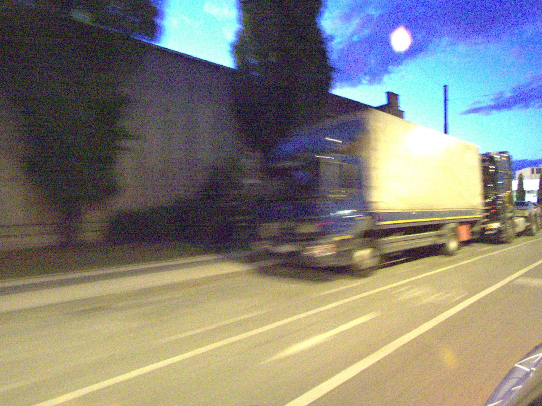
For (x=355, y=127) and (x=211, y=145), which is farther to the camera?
(x=211, y=145)

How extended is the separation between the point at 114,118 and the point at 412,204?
30.6ft

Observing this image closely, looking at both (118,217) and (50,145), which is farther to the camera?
(118,217)

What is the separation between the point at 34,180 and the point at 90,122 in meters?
3.00

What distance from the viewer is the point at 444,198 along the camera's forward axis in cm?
981

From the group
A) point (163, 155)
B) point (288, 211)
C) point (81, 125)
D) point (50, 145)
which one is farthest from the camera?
point (163, 155)

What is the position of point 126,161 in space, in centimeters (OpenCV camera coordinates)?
(-580, -161, 1319)

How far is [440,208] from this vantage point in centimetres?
974

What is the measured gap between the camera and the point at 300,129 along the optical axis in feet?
30.4

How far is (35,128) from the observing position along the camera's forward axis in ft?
31.2

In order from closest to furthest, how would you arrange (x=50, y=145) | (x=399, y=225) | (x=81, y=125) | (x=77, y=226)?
(x=399, y=225) → (x=50, y=145) → (x=81, y=125) → (x=77, y=226)

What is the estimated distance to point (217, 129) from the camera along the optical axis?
16.1 metres

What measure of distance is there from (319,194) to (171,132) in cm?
974

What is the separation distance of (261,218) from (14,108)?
369 inches

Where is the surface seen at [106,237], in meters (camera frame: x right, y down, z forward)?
(-6.35, 1.29, 12.73)

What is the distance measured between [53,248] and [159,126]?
614 centimetres

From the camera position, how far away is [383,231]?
9.28 m

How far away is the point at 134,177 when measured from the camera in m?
13.4

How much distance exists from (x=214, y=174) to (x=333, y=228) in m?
8.22

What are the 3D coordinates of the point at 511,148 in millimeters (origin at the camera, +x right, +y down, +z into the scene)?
(10189, -2224, 14762)

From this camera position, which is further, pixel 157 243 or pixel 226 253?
pixel 157 243

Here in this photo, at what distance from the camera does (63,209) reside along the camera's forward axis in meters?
10.6

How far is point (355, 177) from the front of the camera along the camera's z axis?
25.2 feet
